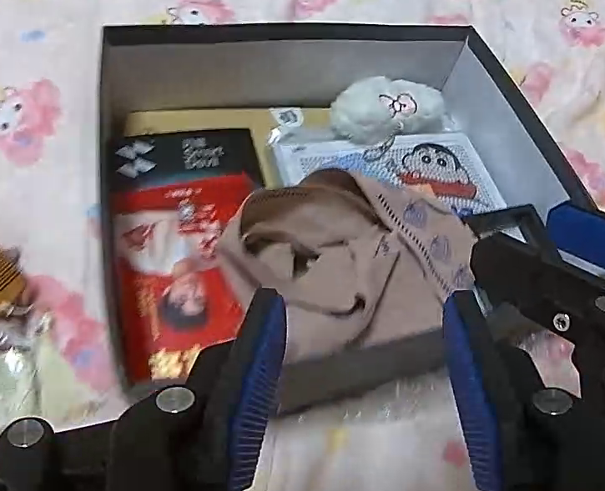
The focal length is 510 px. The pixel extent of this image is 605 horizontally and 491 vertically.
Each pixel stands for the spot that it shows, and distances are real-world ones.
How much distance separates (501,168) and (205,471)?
1.212ft

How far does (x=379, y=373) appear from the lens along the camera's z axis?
0.280 metres

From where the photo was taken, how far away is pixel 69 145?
0.365 metres

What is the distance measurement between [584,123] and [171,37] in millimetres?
419

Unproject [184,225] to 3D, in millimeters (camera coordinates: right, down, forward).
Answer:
(-71, -11, 304)

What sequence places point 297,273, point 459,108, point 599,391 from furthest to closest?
point 459,108 > point 297,273 > point 599,391

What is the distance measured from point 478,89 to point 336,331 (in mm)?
245

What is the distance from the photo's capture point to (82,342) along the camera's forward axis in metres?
0.296

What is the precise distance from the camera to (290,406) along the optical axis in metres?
0.284

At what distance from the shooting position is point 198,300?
28.4cm

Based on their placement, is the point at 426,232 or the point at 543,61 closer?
the point at 426,232

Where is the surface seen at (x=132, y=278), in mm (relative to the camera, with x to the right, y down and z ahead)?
(-97, 20, 282)

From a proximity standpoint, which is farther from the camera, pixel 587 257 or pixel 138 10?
pixel 138 10

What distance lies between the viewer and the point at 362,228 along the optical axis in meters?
0.318

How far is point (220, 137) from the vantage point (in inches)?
13.58

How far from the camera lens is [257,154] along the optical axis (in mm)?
351

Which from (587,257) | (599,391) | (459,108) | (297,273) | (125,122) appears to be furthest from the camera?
(459,108)

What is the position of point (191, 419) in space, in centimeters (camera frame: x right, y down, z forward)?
(-1.9, 2.9, 8.0)

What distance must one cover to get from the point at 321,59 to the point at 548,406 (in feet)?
1.118

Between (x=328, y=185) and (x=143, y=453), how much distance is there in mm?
255

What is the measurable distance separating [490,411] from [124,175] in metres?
0.284

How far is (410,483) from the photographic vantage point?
0.280 m

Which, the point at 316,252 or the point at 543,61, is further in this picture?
the point at 543,61
